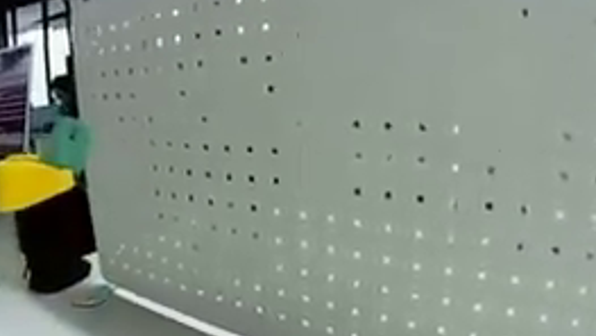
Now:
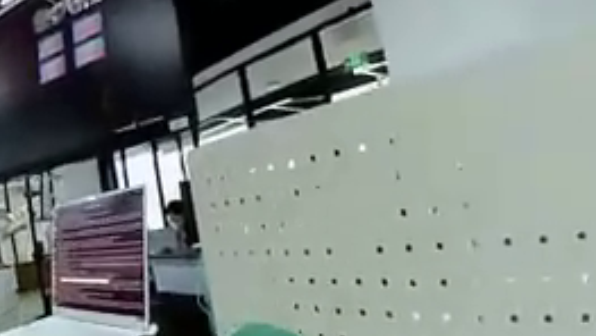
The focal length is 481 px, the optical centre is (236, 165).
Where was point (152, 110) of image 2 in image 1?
out of view
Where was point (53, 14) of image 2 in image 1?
out of view
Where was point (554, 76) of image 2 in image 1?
out of view
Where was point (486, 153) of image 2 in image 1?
[318, 16]
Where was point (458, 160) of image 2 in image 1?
[295, 19]
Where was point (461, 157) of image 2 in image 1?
[297, 18]
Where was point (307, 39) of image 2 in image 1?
out of view
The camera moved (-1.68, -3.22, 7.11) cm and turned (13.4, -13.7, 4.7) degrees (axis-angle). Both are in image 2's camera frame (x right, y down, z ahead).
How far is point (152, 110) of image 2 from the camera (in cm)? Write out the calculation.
Same point in image 1: out of view, so can't triangulate
Depth by eye ≈ 69.1 cm
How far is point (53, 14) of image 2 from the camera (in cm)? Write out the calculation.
Same point in image 1: out of view, so can't triangulate
Depth by eye ≈ 79.1 cm
